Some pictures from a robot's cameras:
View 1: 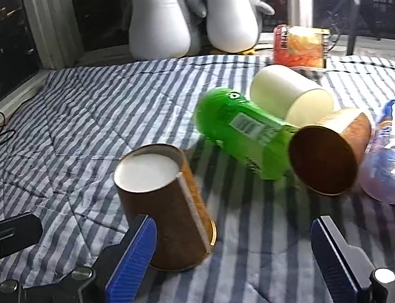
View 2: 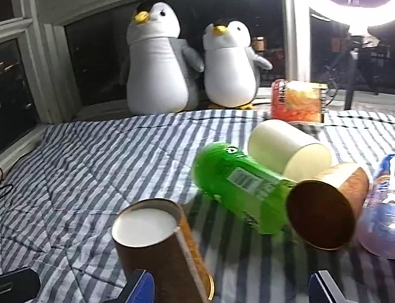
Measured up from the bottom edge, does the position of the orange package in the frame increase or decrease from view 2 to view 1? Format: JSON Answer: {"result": "increase"}
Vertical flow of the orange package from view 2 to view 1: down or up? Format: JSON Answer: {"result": "up"}
